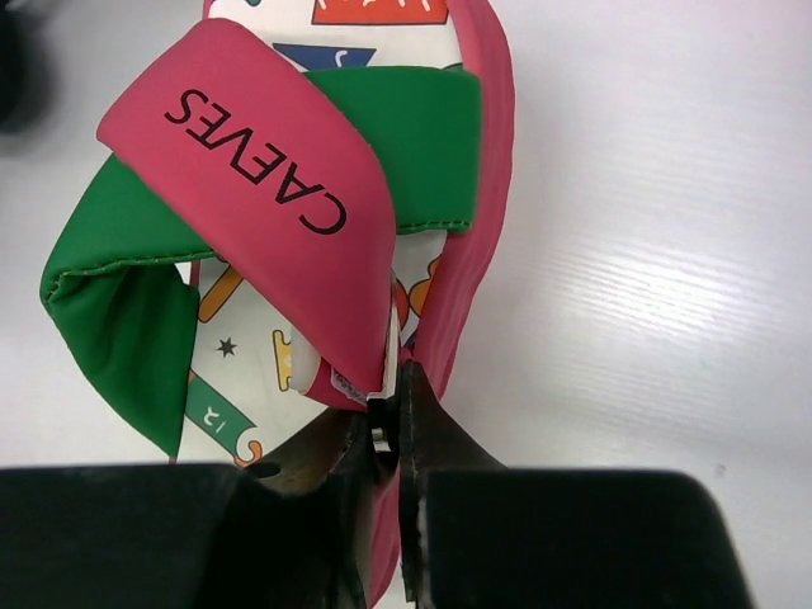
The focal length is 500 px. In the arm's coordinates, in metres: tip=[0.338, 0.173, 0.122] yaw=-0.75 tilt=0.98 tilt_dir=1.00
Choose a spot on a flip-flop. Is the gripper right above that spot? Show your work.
Flip-flop: at (308, 237)
Going straight down, the gripper lands at: (391, 372)
Gap right in the image: about 0.000 m
Gap up in the image: about 0.029 m
Image right, in the arm's axes = (cos(yaw), sin(yaw)) = (cos(-0.75), sin(-0.75)) = (0.732, -0.682)
Image up, in the arm's axes = (-sin(yaw), cos(yaw)) = (0.682, 0.732)
Move = gap right * image right + gap up * image up = 0.000 * (0.732, -0.682) + 0.029 * (0.682, 0.732) = (0.020, 0.021) m
New position = tip + move = (0.338, 0.173) + (0.020, 0.021) = (0.358, 0.194) m
Distance to move = sqrt(0.020^2 + 0.021^2) = 0.029 m
Lined up (within 0.02 m)? 0.029 >= 0.02, so no
